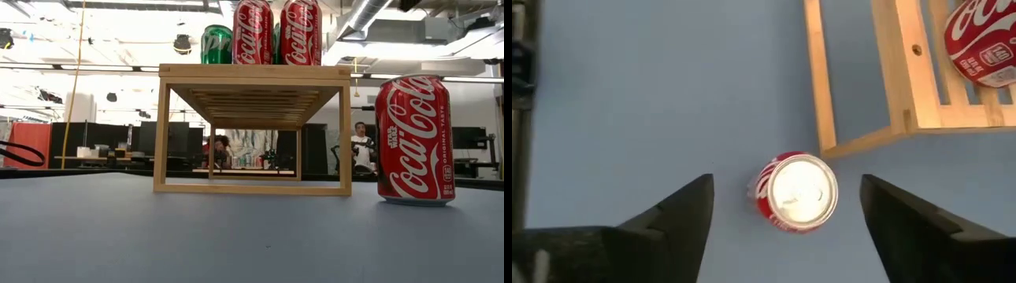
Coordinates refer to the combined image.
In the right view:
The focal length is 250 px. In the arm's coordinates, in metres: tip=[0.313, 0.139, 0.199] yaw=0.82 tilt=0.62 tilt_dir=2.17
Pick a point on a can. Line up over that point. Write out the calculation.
Can: at (797, 191)
Going straight down, the gripper lands at: (771, 192)
Gap right in the image ≈ 0.015 m
Gap up in the image ≈ 0.000 m
Image right, in the arm's axes = (cos(yaw), sin(yaw)) = (cos(0.82), sin(0.82)) = (0.682, 0.731)
Image up, in the arm's axes = (-sin(yaw), cos(yaw)) = (-0.731, 0.682)
Move = gap right · image right + gap up · image up = 0.015 · (0.682, 0.731) + 0.000 · (-0.731, 0.682) = (0.010, 0.011) m
New position = tip + move = (0.313, 0.139) + (0.010, 0.011) = (0.323, 0.150) m
Length of the move = √(0.010² + 0.011²) = 0.015 m
Lined up before moving (within 0.02 m)? 0.015 < 0.02, so yes
